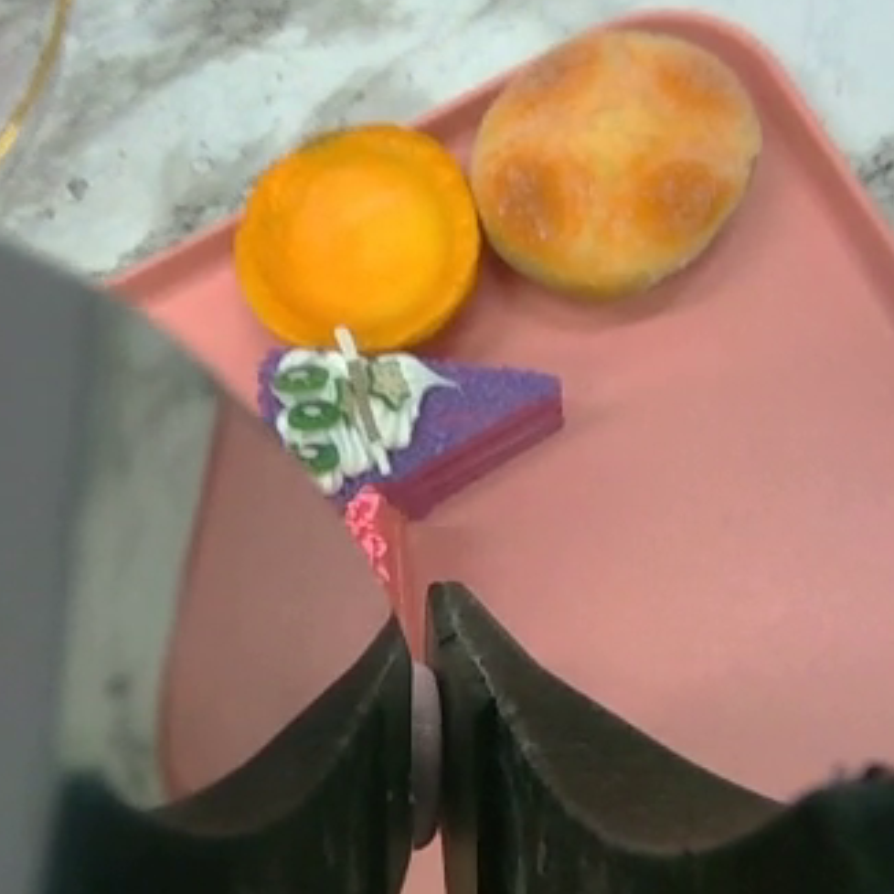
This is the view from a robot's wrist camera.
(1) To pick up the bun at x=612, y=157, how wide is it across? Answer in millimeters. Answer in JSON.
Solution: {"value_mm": 61}
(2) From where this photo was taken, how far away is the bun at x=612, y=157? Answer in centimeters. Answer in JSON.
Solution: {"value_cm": 24.3}
